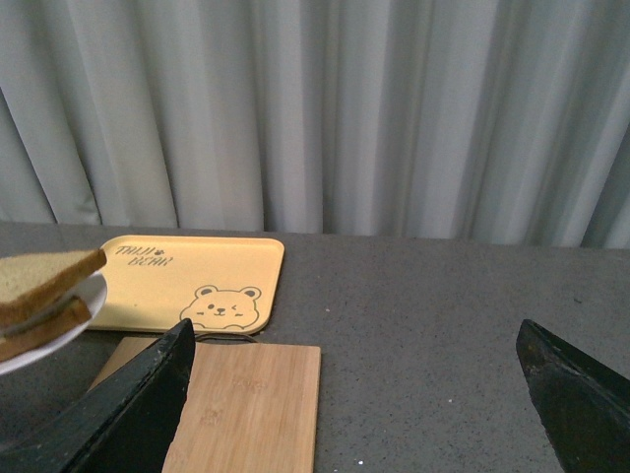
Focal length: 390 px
Prompt: Which way to the plate at <94, 298> from the tool tip, left or right?
1) right
2) left
Response: 2)

Prompt: With 43 cm more along my pointing direction, would I still be short of the plate at <94, 298>?
1) No
2) Yes
Response: 1)

